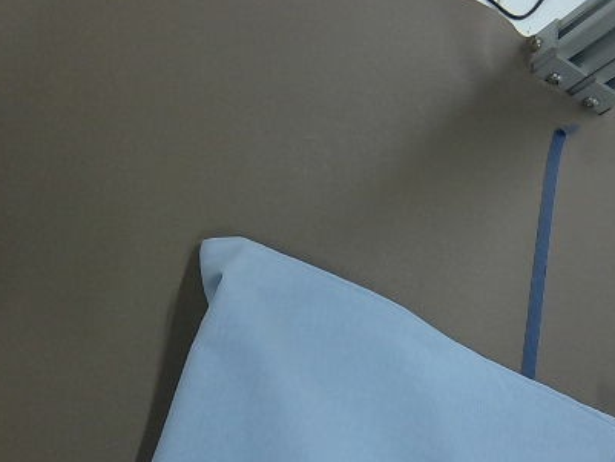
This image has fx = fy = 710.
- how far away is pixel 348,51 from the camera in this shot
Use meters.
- Estimated at 0.412 meters.
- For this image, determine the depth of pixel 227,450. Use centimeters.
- Estimated at 30.1 centimeters.
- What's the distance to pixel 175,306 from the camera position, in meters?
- Close to 0.313 meters.
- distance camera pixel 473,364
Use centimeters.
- Close to 37.7 centimeters.
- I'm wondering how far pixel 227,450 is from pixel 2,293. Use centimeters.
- That's roughly 11.2 centimeters.
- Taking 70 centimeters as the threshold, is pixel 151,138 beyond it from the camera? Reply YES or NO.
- NO.
